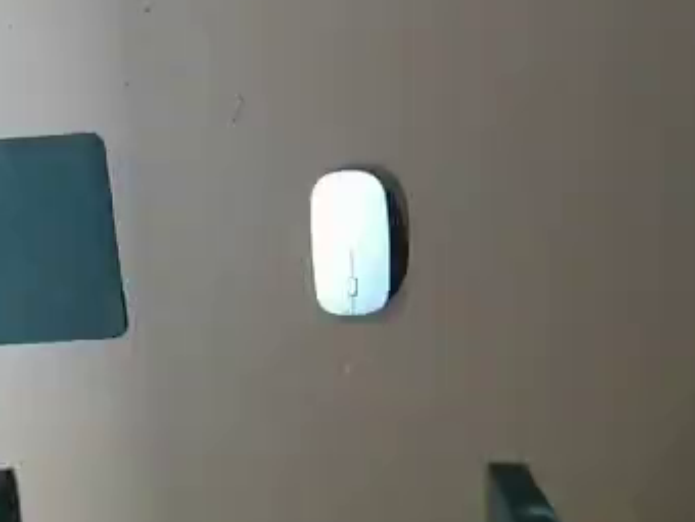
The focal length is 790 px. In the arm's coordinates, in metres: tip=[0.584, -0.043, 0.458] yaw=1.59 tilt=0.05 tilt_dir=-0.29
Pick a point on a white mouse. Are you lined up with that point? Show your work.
White mouse: at (348, 201)
Where the gripper would land: (303, 168)
Error right in the picture ≈ 0.033 m
Error up in the picture ≈ -0.024 m
Picture right, in the arm's axes = (cos(yaw), sin(yaw)) = (cos(1.59), sin(1.59)) = (-0.019, 1.000)
Picture up, in the arm's axes = (-sin(yaw), cos(yaw)) = (-1.000, -0.019)
Move = error right * picture right + error up * picture up = 0.033 * (-0.019, 1.000) + (-0.024) * (-1.000, -0.019) = (0.023, 0.033) m
New position = tip + move = (0.584, -0.043) + (0.023, 0.033) = (0.607, -0.010) m
Length of the move = sqrt(0.023^2 + 0.033^2) = 0.040 m
Lined up (within 0.02 m)? 0.040 >= 0.02, so no
